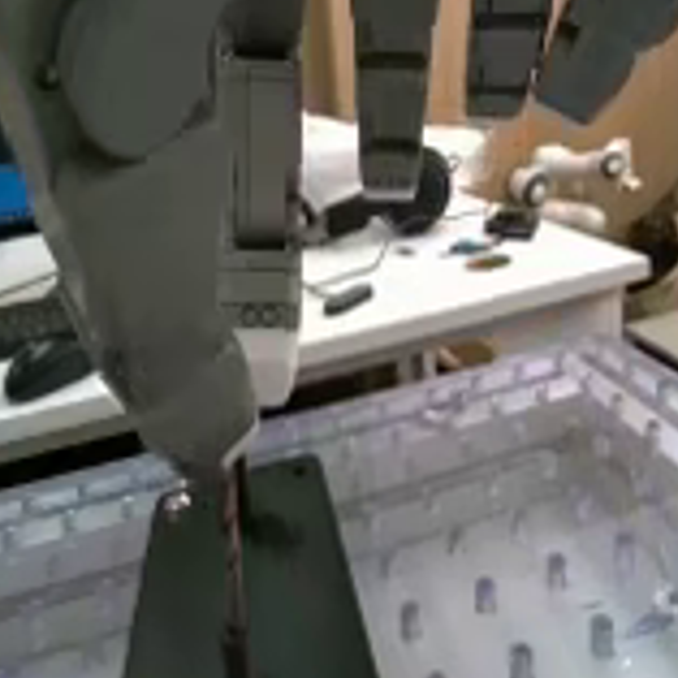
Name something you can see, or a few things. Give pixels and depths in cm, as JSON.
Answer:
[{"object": "black plate", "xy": [313, 671], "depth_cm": 16.1}]

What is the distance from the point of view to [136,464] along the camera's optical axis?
293 millimetres

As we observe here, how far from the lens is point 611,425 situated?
0.833ft

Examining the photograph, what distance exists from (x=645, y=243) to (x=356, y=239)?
2.322 metres

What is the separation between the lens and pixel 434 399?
300 millimetres

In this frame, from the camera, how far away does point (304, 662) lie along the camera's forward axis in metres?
0.164

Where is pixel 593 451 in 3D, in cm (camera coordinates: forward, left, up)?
(24.1, -10.5, -3.5)

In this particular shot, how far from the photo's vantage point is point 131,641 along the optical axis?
0.596 ft

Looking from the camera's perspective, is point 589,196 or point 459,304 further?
point 589,196

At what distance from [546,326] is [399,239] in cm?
28.2

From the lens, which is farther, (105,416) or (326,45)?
(326,45)

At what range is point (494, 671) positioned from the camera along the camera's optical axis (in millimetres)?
162

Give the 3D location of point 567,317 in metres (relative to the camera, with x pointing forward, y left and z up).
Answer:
(0.649, -0.255, 0.018)

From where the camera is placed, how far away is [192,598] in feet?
0.634

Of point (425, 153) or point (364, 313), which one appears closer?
point (364, 313)

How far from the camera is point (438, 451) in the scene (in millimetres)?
261

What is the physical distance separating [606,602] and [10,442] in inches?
21.10

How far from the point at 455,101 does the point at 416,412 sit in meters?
2.307
